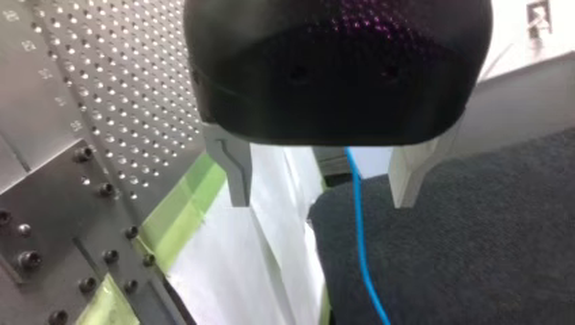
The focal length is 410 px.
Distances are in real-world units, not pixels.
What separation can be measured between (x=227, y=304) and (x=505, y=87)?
1.301m

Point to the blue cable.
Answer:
(360, 237)

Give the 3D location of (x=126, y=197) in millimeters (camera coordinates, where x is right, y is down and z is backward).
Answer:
(-135, 18, -337)

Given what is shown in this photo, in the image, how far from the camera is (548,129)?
130.5 cm

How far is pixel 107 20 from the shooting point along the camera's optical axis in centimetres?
36.2

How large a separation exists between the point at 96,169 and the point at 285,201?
47.1cm

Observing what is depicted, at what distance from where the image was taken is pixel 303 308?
698 mm

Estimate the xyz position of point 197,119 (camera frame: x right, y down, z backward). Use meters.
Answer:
(-0.109, -0.064, -0.473)

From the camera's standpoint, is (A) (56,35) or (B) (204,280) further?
(B) (204,280)

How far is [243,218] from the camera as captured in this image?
0.539 m

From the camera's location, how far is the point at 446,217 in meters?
0.820

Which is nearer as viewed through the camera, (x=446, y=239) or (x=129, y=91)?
(x=129, y=91)

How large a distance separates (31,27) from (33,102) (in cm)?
5.5

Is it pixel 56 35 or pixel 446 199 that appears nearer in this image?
pixel 56 35

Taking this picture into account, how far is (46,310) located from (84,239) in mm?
54

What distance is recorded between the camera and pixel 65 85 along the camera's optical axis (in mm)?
302

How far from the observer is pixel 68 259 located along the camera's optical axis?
27.2 cm

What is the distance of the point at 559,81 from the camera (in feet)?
4.333
